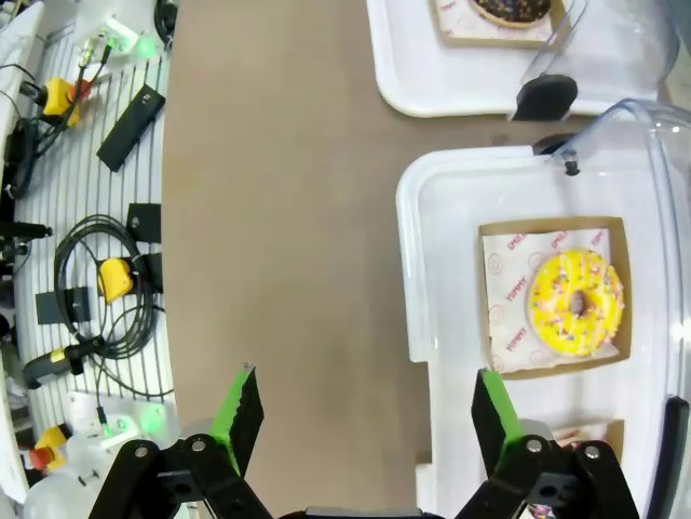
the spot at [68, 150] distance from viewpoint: 59.4 centimetres
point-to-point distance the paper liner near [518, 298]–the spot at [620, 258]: 10.6 centimetres
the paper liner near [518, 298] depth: 32.9 centimetres
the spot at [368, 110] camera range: 36.1 centimetres
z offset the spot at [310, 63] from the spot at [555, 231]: 5.2 centimetres
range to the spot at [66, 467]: 39.0 centimetres
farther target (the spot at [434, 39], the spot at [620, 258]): The spot at [434, 39]
